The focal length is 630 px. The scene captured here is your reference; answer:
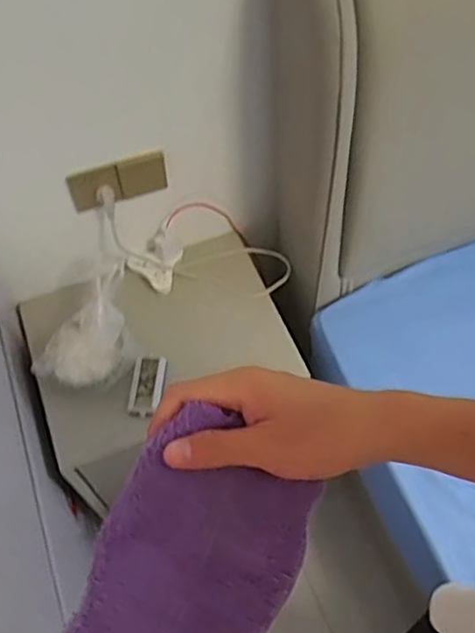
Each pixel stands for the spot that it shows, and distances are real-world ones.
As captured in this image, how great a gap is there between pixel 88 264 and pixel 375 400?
0.959 m

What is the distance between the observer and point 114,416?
3.688 ft

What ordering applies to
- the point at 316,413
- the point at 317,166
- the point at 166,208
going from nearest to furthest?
the point at 316,413 → the point at 317,166 → the point at 166,208

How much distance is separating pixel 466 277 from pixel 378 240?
194mm

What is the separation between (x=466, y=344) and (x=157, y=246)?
2.096ft

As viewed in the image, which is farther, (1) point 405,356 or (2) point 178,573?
(1) point 405,356

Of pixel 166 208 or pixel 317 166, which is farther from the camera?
pixel 166 208

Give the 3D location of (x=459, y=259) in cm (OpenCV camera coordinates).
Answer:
(45.9, -11.8, 128.6)

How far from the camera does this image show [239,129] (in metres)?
1.113

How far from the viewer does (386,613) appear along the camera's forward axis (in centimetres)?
127.0

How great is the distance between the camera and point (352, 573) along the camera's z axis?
129.6cm

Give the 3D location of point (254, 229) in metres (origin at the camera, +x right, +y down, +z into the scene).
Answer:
(0.034, -0.177, 1.285)

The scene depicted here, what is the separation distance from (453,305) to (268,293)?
370mm

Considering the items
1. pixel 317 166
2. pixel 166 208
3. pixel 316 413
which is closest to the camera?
pixel 316 413

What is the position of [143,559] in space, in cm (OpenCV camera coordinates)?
(-5.4, 14.0, 35.7)

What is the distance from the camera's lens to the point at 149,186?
1.164 meters

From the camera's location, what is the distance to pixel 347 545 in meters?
1.300

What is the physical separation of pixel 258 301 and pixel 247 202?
19.6cm

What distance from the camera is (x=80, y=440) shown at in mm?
1122

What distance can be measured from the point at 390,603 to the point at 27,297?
964 mm

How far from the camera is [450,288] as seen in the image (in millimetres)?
1257

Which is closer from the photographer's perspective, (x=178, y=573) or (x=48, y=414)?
(x=178, y=573)

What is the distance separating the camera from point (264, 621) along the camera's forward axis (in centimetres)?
37.2
